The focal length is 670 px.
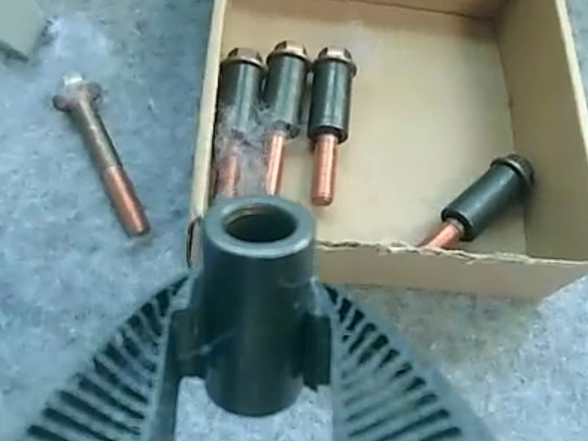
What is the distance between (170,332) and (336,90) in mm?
199

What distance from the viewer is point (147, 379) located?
99mm

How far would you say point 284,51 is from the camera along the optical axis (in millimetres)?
291

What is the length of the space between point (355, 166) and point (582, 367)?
0.407 ft

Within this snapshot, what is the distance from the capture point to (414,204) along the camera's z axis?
0.296 m

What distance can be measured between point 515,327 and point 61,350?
179 mm

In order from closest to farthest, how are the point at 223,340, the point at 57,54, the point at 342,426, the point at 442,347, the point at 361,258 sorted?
the point at 342,426, the point at 223,340, the point at 361,258, the point at 442,347, the point at 57,54

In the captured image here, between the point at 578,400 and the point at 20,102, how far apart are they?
0.852ft

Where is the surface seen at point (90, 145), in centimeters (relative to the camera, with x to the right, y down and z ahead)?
(-8.3, -3.1, 27.4)

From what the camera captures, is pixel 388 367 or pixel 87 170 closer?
pixel 388 367

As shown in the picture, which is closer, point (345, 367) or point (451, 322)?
point (345, 367)

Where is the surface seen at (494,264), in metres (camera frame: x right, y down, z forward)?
(0.072, 0.016, 0.246)

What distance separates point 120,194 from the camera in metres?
0.267

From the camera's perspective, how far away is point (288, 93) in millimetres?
285

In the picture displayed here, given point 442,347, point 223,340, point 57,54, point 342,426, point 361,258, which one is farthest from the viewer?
point 57,54

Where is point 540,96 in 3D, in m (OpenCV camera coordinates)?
(0.111, -0.056, 0.299)

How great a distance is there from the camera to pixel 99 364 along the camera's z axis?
0.099m

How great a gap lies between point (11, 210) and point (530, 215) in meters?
0.217

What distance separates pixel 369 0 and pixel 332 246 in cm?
16.1

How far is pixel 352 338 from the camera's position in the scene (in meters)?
0.110

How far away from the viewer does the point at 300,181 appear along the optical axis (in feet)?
0.954

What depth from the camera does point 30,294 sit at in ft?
0.831

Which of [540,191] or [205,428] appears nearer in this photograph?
[205,428]
